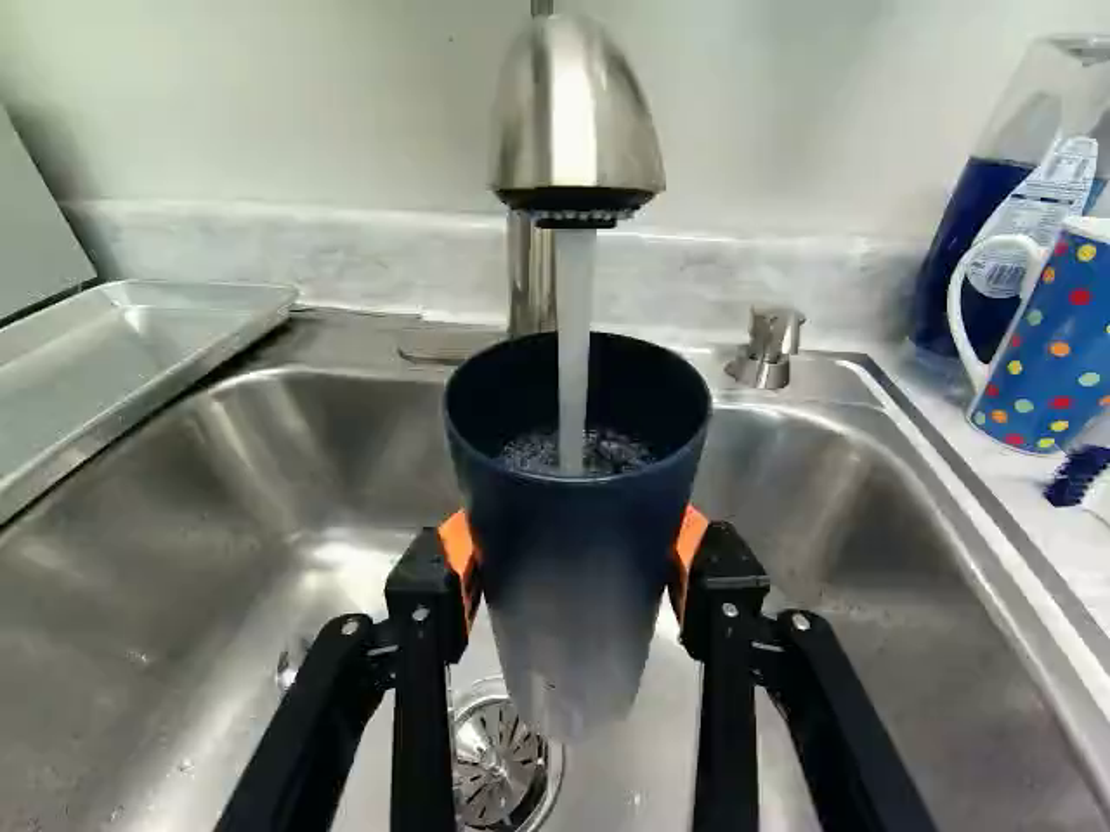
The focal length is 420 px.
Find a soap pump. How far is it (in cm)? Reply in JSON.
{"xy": [767, 345], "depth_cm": 33.5}
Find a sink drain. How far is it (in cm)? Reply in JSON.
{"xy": [493, 761], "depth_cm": 32.6}
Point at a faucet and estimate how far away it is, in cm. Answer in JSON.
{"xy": [580, 123], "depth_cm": 10.7}
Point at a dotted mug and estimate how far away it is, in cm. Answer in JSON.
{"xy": [1046, 345], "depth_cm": 25.6}
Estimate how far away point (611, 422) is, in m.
0.161
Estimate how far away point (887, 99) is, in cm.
32.1
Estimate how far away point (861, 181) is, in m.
0.357
